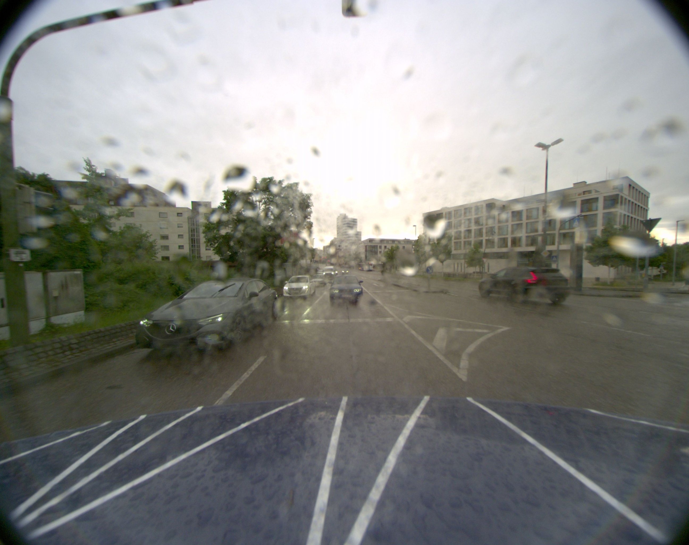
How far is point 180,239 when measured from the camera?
6079cm

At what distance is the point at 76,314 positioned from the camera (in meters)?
6.41

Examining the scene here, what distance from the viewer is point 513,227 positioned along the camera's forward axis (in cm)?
6239

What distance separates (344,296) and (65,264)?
9796 millimetres

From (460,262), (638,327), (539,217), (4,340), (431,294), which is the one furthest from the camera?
(460,262)

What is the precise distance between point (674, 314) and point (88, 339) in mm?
17227

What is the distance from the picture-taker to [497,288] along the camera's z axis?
39.6ft

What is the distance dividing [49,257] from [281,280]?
618 inches

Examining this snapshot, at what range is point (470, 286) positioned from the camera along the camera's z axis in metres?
22.0

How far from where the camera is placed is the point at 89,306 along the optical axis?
6.90 metres

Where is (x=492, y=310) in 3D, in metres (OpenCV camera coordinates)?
(5.86, 1.42, 9.62)

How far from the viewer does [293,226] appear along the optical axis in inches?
831

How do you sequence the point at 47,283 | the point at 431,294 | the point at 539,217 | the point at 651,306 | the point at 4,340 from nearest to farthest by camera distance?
the point at 4,340 < the point at 47,283 < the point at 651,306 < the point at 431,294 < the point at 539,217

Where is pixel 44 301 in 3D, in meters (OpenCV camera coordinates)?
(-7.12, 0.62, 5.72)

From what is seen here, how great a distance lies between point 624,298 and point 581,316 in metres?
7.30

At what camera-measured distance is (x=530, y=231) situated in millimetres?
59839

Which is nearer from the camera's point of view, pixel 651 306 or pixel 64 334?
pixel 64 334

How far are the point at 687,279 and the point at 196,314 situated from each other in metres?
30.4

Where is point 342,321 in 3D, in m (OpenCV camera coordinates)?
(-0.13, 1.58, 8.40)

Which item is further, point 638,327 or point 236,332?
point 638,327

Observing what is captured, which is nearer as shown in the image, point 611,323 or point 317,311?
point 611,323

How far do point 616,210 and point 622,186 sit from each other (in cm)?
945

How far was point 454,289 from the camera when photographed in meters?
19.7
